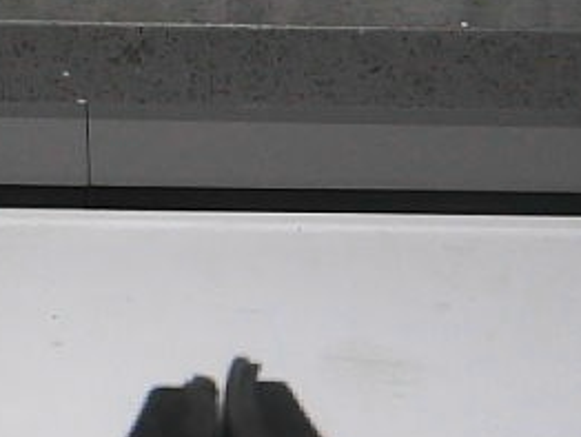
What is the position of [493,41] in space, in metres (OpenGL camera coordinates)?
(0.091, 0.080, -0.498)

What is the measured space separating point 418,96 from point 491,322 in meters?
0.11

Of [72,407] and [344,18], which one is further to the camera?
[344,18]

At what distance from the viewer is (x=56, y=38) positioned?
48.8cm

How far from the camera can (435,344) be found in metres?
0.45

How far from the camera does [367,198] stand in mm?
552

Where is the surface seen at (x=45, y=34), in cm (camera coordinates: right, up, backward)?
(-11.1, 8.4, -48.6)

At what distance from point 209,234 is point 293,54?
9.5 cm

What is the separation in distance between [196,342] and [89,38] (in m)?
0.15

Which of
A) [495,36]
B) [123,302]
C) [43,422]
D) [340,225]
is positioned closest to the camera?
[43,422]

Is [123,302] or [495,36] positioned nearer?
[123,302]

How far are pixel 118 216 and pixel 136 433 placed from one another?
1.396 ft

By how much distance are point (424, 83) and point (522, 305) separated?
0.364ft

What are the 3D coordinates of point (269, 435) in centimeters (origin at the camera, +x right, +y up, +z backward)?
(-0.2, -2.1, -10.8)

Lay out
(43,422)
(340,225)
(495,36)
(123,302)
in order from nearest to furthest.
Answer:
(43,422) → (123,302) → (495,36) → (340,225)

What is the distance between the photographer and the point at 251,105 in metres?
0.51

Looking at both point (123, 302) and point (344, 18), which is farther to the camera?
point (344, 18)

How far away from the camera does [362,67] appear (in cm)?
50.2

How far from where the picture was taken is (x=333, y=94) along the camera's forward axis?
508mm

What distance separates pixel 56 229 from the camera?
51.7cm

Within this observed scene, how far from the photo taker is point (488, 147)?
54.1cm

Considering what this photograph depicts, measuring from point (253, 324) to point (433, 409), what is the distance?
3.34 inches

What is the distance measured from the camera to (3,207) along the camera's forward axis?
1.757ft
